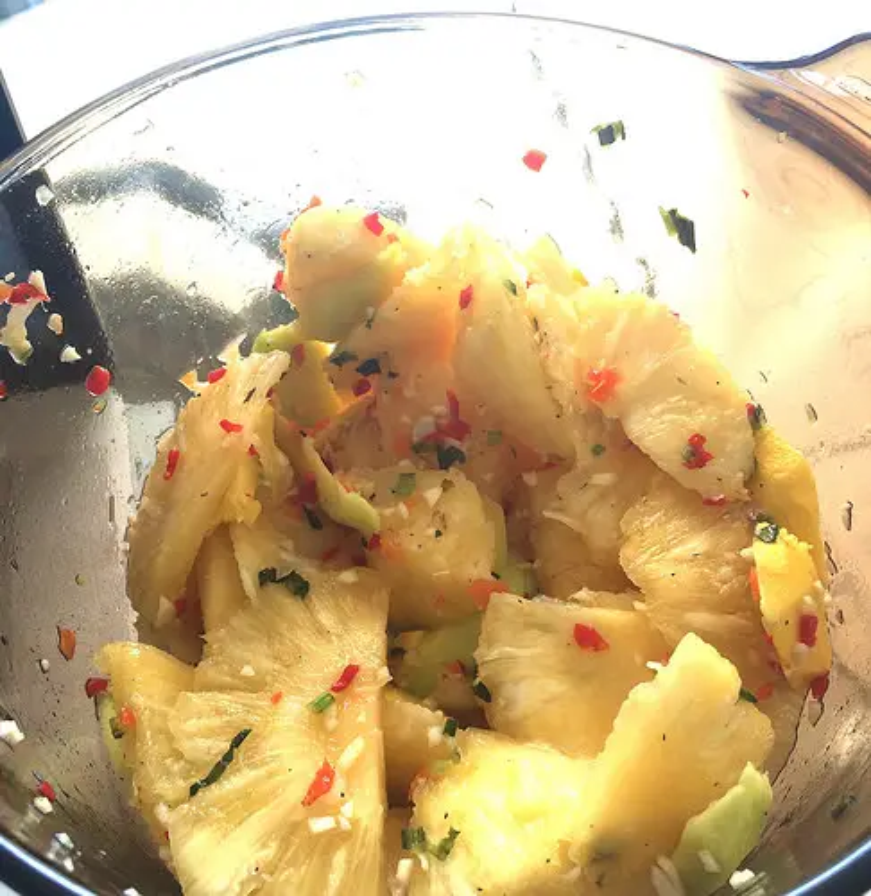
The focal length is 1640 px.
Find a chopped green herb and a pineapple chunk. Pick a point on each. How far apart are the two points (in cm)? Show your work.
Chopped green herb: at (219, 764), depth ~ 25.6 cm
Pineapple chunk: at (203, 479), depth ~ 28.4 cm
Offset in the image plane ~ 4.4 cm
Depth offset = 28.4 - 25.6 = 2.8 cm
Distance = sqrt(offset in the image plane**2 + depth offset**2) = sqrt(4.4**2 + 2.8**2) = 5.2 cm
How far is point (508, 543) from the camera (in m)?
0.300
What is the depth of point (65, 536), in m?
0.306
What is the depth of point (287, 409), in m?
0.310
